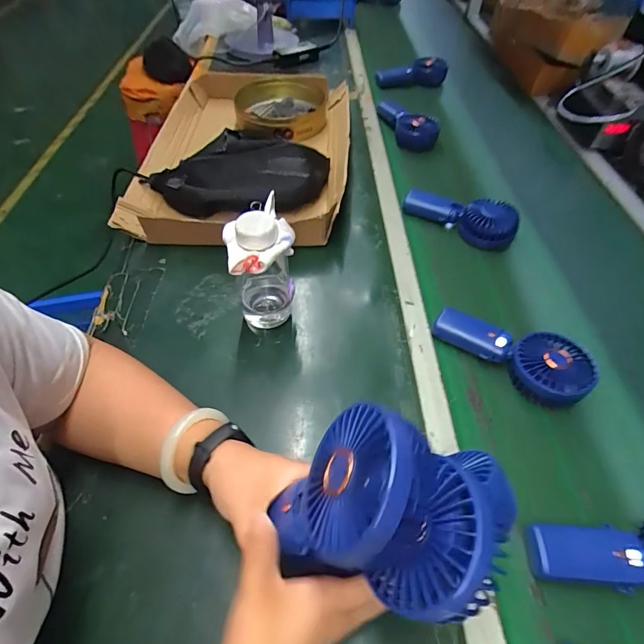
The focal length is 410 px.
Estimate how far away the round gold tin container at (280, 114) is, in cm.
83.3
